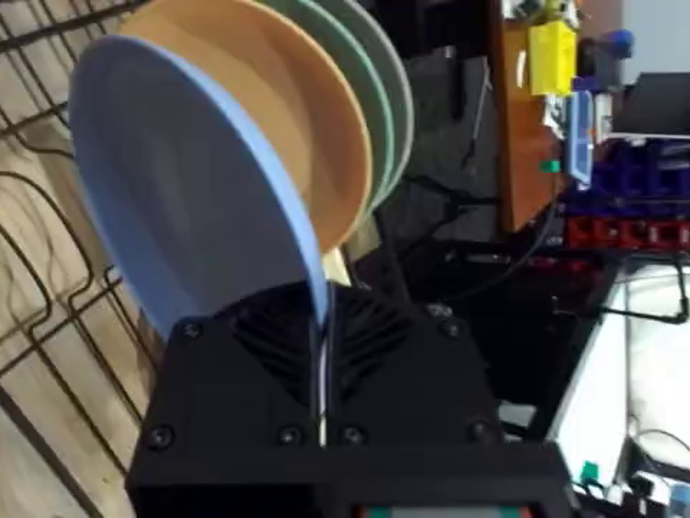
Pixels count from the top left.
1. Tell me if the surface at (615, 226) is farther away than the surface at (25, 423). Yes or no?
yes
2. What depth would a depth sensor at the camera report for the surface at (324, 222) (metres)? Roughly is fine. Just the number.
0.3
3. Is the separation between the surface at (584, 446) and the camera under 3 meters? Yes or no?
yes
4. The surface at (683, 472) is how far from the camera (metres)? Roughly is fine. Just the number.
2.1
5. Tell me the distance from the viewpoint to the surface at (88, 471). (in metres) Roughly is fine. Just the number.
0.3
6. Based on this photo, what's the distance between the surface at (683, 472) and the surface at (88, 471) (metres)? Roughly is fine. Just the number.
2.3
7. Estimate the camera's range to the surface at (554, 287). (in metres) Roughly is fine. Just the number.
2.1
